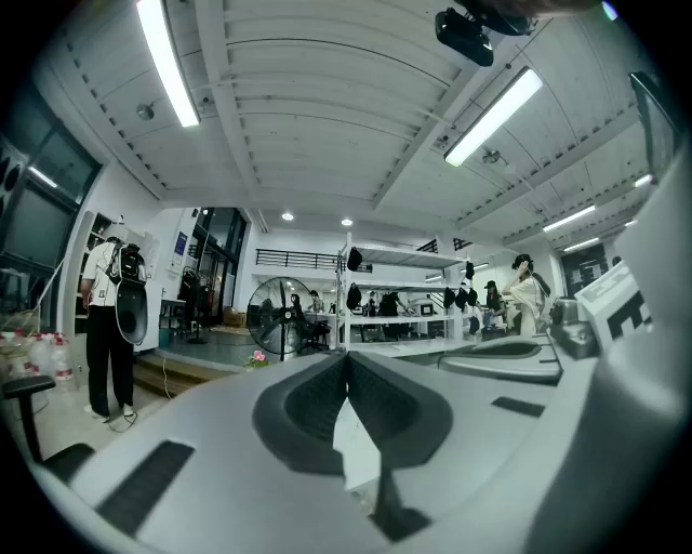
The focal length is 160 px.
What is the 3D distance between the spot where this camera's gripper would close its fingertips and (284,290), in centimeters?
165.6

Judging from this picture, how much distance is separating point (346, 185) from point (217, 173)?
1.939 meters

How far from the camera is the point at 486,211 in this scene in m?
2.327

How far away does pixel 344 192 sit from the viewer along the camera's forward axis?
244.0 centimetres

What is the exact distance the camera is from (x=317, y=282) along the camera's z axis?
767.6 centimetres

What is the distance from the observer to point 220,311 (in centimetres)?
469.2

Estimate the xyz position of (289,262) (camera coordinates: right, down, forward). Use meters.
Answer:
(-2.630, -0.504, 7.468)

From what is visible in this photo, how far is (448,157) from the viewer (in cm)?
124.9

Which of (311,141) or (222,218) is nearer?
(311,141)

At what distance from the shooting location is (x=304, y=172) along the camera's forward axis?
202.3cm

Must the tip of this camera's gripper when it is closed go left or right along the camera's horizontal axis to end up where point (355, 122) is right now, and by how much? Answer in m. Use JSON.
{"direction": "right", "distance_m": 0.095}

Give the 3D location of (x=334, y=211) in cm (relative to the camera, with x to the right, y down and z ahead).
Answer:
(-16.8, -99.5, 254.4)

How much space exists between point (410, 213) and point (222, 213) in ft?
18.772

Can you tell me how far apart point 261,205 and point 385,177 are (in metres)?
1.937

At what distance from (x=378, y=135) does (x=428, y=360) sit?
3.368 m

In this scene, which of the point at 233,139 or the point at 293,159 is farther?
the point at 293,159

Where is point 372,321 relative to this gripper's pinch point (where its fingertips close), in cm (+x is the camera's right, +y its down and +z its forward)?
(28.7, 47.4, 159.7)

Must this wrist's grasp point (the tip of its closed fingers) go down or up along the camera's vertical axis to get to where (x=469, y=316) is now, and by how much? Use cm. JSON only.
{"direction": "down", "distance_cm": 58.6}

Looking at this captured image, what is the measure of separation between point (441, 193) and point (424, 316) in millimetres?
1956

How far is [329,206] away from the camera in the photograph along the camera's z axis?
249.8 centimetres

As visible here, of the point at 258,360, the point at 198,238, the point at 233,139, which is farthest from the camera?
the point at 198,238

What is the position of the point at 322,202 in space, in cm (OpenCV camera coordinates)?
(-35.5, -111.9, 247.4)

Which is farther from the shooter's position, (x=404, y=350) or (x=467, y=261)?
(x=467, y=261)

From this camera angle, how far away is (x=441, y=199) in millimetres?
2434

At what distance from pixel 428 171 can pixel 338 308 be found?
2.267 metres

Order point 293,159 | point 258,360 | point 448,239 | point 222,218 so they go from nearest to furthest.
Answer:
1. point 258,360
2. point 293,159
3. point 448,239
4. point 222,218

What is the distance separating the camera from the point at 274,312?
5.059 feet
